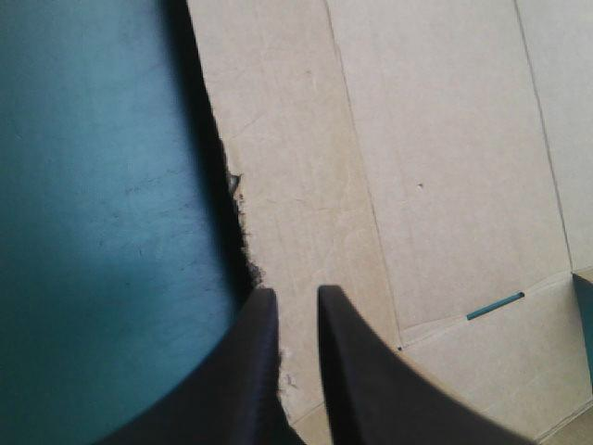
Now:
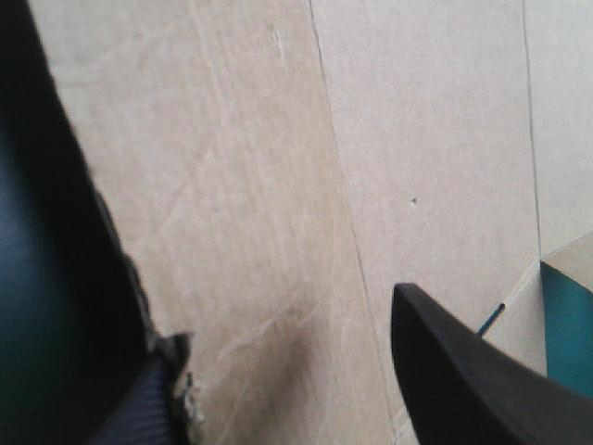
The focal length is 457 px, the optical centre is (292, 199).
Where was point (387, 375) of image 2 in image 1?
[387, 301]
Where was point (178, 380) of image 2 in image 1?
on the gripper
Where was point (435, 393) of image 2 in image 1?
on the gripper
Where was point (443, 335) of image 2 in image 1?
on the gripper
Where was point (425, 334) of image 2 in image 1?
on the gripper
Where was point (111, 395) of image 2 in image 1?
on the gripper
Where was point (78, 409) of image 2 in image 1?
on the gripper
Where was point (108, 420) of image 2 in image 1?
on the gripper
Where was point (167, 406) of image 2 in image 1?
on the gripper
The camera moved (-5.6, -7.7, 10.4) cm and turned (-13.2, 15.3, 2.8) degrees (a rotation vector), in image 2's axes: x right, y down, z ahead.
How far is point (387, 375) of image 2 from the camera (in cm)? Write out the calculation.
Match in image 1: (387, 301)
Lens distortion: small
Corrected for the turn = (387, 301) rotated by (13.2, -15.3, -2.8) degrees = (264, 191)
Disparity in y = 191 - 375 = -184 px
Pixels from centre = 191 - 199 = -8 px
Depth = (focal length × move down - pixels from centre × move ahead) / disparity = (457 × (-7.7) - (-8) × 10.4) / (-184) = (-3518.9 - (-83.2)) / (-184) = -3435.7 / (-184) = 18.7 cm
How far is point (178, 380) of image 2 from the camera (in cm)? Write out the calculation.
Match in image 1: it moves with the camera, so can't triangulate
Depth by eye ≈ 9.4 cm
